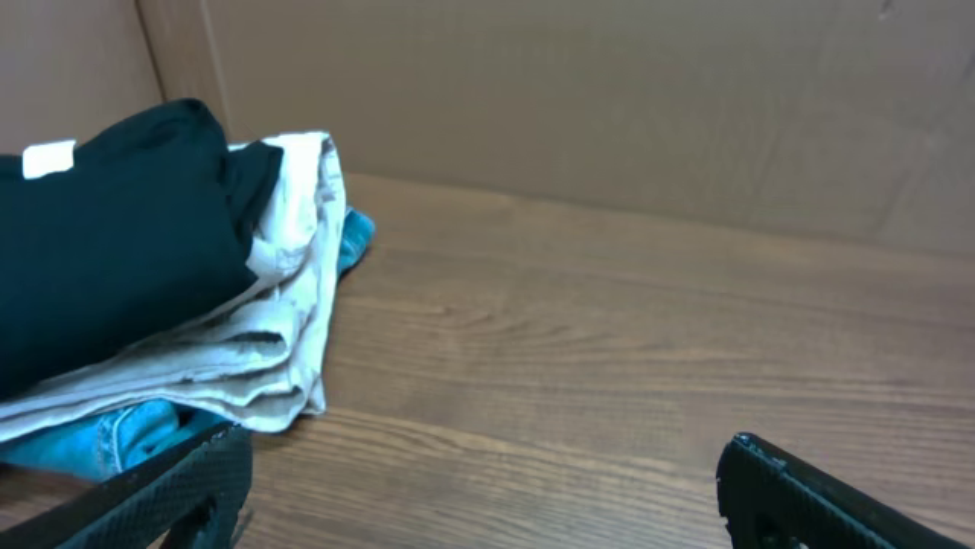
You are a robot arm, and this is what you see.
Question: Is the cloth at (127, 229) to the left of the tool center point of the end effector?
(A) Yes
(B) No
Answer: A

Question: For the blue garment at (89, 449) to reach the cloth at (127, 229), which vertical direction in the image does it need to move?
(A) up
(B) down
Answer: A

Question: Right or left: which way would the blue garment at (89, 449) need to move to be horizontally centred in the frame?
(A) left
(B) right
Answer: B

